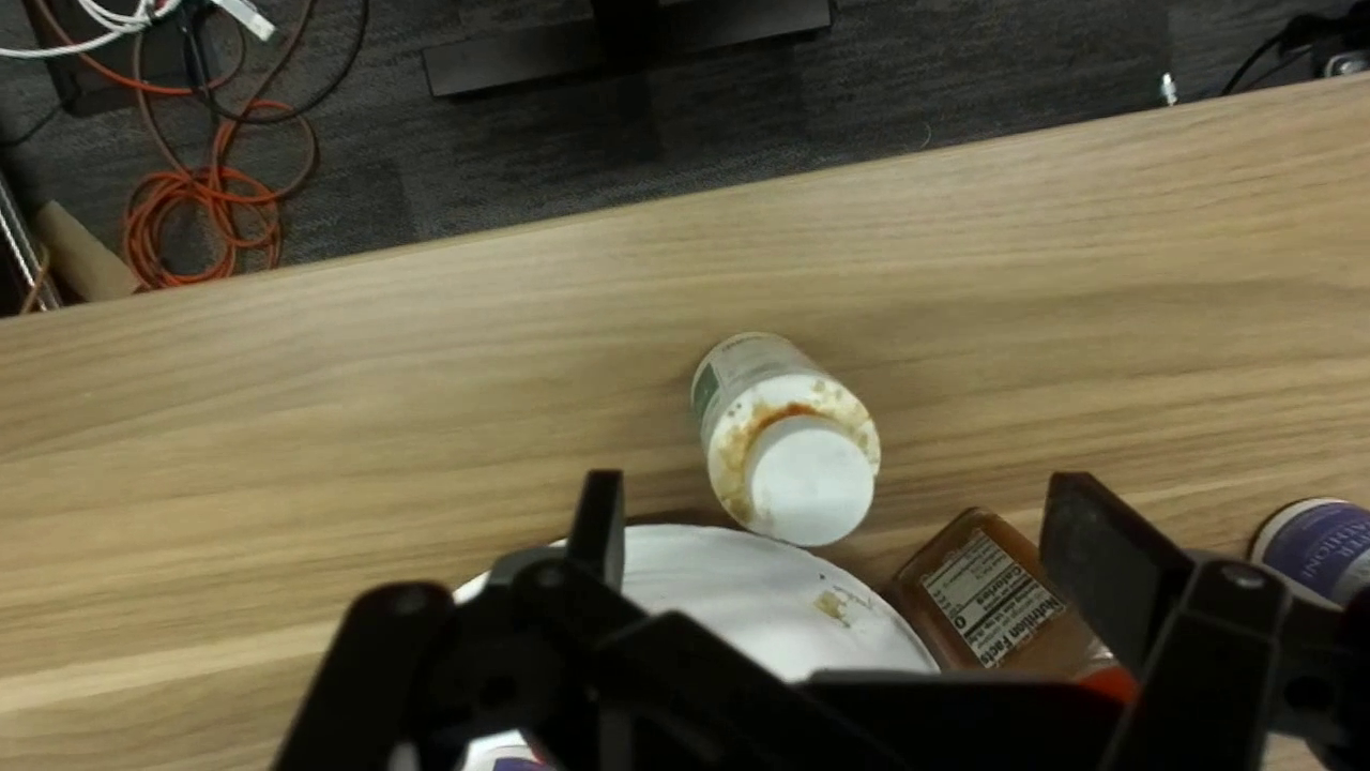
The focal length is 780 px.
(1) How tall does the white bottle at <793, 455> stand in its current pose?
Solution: It stands 9.6 centimetres high.
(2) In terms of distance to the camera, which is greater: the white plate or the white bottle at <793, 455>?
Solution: Probably the white plate.
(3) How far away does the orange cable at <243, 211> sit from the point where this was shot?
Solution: It's 127.2 centimetres away.
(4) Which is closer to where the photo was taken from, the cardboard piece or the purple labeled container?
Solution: The purple labeled container is the nearer one.
